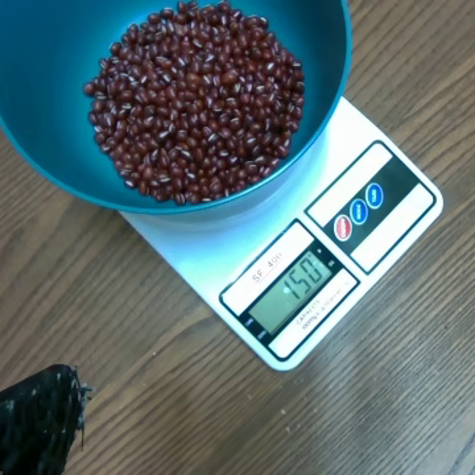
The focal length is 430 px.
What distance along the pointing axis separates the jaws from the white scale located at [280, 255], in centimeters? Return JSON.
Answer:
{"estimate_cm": 15.7}
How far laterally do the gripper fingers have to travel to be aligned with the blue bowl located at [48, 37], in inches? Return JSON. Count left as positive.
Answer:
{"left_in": 5.0}
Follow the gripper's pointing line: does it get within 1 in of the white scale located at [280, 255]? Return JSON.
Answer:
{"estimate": false}
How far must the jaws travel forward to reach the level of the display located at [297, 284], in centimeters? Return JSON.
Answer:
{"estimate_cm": 14.9}
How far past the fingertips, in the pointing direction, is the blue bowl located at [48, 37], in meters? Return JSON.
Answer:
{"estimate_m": 0.178}
